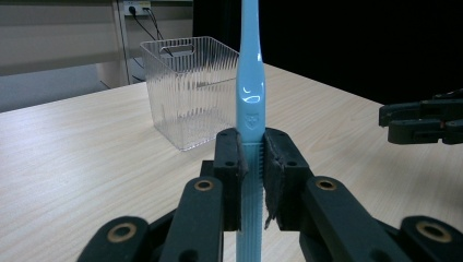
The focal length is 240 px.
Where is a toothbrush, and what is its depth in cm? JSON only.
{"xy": [251, 74], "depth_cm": 8.5}
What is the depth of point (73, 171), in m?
0.256
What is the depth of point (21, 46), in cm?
114.4
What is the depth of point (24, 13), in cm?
109.8
